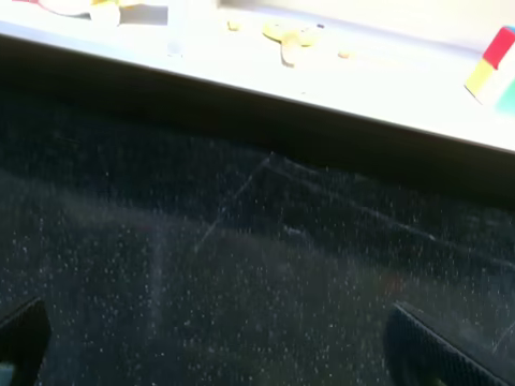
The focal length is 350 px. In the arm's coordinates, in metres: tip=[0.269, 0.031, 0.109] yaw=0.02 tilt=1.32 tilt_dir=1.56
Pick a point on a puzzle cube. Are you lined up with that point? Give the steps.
Puzzle cube: pixel (514, 80)
Going straight down, the gripper lands: below the image
Offset right in the image ≈ 0.211 m
Offset up in the image ≈ 0.194 m
Image right, in the arm's axes = (cos(yaw), sin(yaw)) = (cos(0.02), sin(0.02)) = (1.000, 0.020)
Image up, in the arm's axes = (-sin(yaw), cos(yaw)) = (-0.020, 1.000)
Move = offset right × image right + offset up × image up = 0.211 × (1.000, 0.020) + 0.194 × (-0.020, 1.000) = (0.207, 0.198) m
Target = tip + move = (0.269, 0.031) + (0.207, 0.198) = (0.476, 0.229) m
Length of the move = √(0.207² + 0.198²) = 0.286 m
Lined up (within 0.02 m)? 0.286 ≥ 0.02, so no
